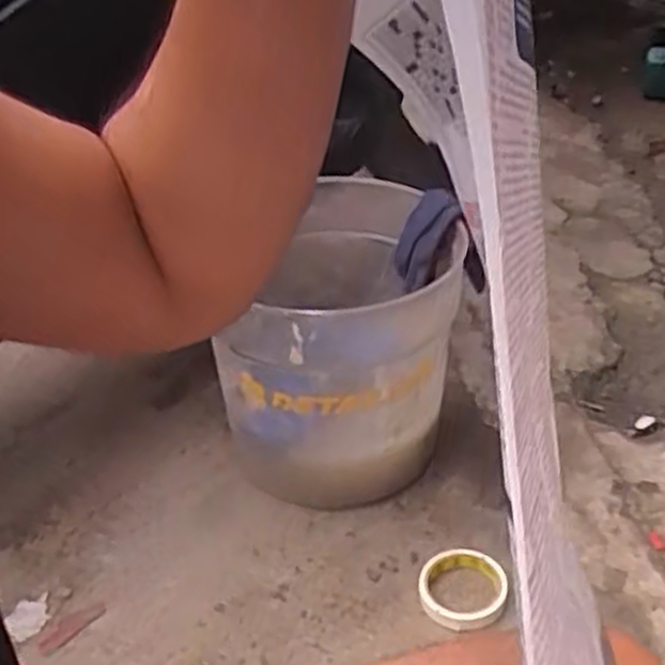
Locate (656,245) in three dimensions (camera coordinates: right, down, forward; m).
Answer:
(0.549, -0.147, 1.420)

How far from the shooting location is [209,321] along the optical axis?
1.335 feet

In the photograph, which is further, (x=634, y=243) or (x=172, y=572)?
(x=634, y=243)

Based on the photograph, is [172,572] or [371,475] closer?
[172,572]

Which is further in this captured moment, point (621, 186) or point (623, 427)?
point (621, 186)

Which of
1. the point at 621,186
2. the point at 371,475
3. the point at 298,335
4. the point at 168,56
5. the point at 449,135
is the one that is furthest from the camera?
the point at 621,186

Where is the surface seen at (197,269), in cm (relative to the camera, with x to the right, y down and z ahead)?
(-6.1, -2.8, 38.5)

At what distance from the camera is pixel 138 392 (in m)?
1.240

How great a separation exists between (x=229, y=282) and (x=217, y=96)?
94 millimetres

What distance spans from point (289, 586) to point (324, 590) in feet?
0.130

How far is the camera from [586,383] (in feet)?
3.767

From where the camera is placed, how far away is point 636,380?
1.151 m

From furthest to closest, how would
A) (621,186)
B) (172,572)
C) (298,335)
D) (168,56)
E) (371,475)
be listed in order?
(621,186) → (371,475) → (172,572) → (298,335) → (168,56)

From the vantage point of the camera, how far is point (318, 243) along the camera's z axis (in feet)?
3.567

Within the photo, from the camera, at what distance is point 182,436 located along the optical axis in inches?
44.71

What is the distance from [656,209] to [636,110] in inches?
17.69

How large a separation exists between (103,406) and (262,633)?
465 mm

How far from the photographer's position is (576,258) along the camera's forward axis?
4.671 feet

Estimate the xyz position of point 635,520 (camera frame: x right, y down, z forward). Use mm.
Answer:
(338, 210, 937)

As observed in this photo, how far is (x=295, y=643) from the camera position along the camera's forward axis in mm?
869

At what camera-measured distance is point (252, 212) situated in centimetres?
37.0

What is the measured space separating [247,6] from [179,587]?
770mm

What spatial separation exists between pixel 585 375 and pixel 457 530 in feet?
1.055
